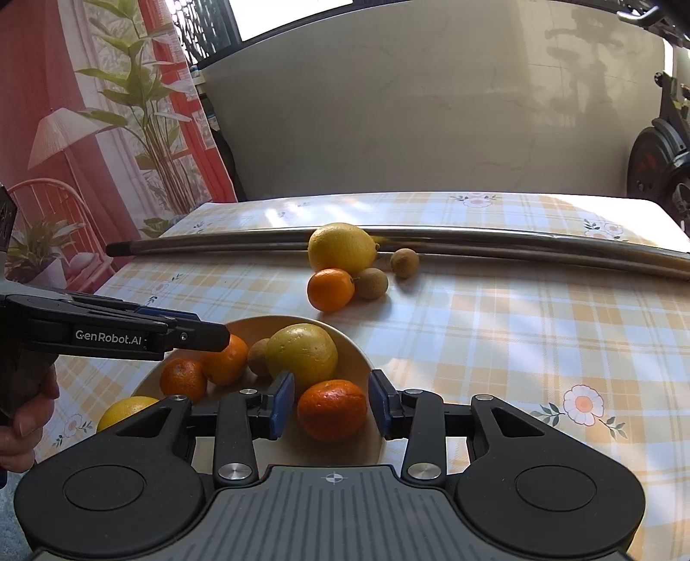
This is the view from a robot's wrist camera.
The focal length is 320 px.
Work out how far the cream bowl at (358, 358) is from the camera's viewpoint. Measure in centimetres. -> The cream bowl at (358, 358) sits about 19.9 centimetres away.
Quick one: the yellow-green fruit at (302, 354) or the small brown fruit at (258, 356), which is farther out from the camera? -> The small brown fruit is further.
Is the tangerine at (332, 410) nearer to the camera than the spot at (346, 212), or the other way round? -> The nearer one is the tangerine at (332, 410).
